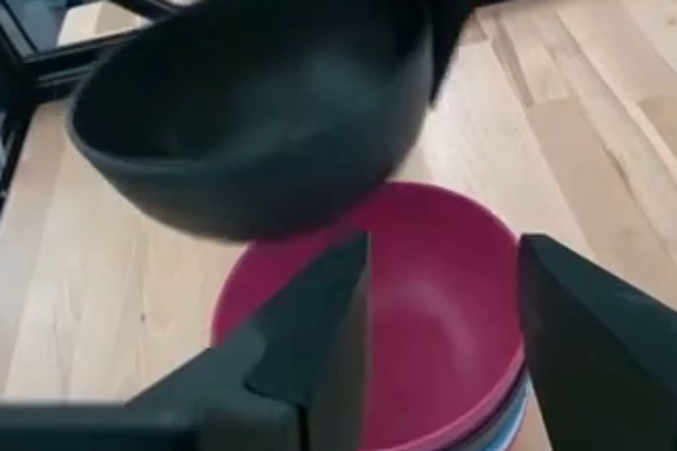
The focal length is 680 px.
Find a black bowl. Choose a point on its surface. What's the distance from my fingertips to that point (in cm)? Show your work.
Where the fingertips would meet: at (456, 266), depth ≈ 10.9 cm
Black bowl: at (250, 110), depth ≈ 33.3 cm
Forward = object depth − fingertip depth = 33.3 − 10.9 = 22.4 cm
Right of the fingertips ≈ -8.0 cm
Down from the fingertips ≈ -3.9 cm
Straight-line distance = √(forward² + right² + down²) = √(22.4² + (-8.0)² + (-3.9)²) = 24.1 cm
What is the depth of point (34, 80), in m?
0.726
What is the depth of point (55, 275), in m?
0.544
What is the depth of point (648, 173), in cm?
52.7
